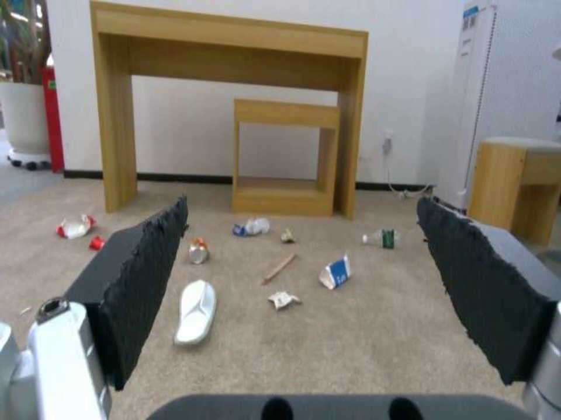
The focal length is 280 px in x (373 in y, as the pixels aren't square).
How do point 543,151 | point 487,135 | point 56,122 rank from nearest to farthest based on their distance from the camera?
1. point 543,151
2. point 487,135
3. point 56,122

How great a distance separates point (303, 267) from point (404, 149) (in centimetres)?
156.3

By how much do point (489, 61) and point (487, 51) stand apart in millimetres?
44

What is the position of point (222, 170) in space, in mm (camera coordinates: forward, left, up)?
(2125, 439, 224)

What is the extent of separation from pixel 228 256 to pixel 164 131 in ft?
3.994

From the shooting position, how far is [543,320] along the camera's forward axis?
0.239ft

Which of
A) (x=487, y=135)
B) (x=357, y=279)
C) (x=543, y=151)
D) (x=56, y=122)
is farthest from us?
(x=56, y=122)

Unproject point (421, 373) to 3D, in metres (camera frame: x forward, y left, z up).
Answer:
(0.706, -0.353, -0.309)

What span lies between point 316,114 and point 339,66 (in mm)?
414

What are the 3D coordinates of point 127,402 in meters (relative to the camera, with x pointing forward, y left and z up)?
(0.584, 0.322, -0.302)

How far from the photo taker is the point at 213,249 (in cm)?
120.1

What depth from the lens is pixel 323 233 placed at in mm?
1437

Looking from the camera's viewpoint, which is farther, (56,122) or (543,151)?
(56,122)

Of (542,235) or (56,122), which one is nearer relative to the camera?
(542,235)

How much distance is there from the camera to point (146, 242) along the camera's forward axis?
83mm

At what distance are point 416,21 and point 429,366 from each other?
2.040 m

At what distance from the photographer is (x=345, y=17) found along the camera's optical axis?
2.046m

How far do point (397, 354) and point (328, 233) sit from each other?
721 mm

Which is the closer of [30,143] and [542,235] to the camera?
[542,235]

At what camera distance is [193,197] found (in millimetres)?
1812

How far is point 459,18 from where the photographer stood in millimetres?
2131

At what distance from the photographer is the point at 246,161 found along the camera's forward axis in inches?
83.93

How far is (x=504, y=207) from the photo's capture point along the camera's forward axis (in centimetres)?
140.2
